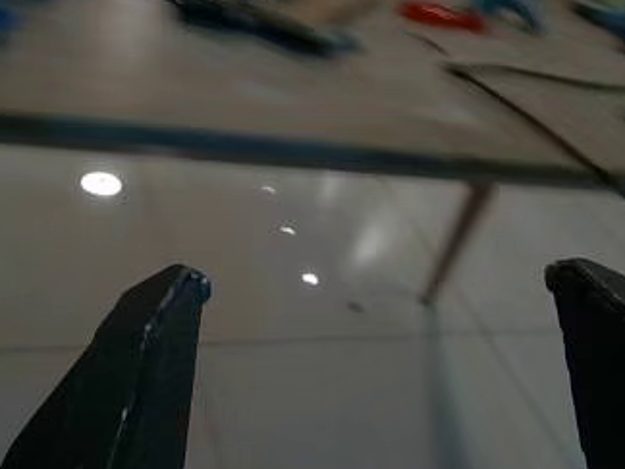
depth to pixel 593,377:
9 centimetres
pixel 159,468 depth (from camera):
9 centimetres
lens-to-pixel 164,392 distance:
9 centimetres
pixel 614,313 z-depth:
9 centimetres
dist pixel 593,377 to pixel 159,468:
5 centimetres
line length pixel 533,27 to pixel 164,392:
58 centimetres
